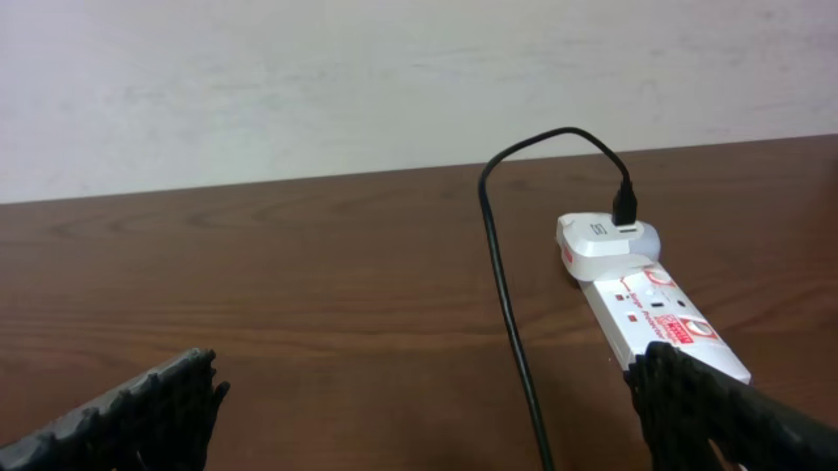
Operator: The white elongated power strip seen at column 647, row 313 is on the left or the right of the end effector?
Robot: Going by the photo, right.
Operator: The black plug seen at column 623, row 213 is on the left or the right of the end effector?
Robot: Going by the photo, right.
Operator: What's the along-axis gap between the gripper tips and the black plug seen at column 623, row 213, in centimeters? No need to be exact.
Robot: It's 24 centimeters.
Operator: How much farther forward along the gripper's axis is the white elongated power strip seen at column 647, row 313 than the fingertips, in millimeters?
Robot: Around 173 millimeters to go.
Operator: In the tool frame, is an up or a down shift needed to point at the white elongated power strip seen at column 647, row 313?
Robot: You'd move down.
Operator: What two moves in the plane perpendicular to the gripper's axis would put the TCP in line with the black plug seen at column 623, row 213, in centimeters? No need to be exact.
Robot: Move the gripper 16 centimeters to the right and 5 centimeters down.
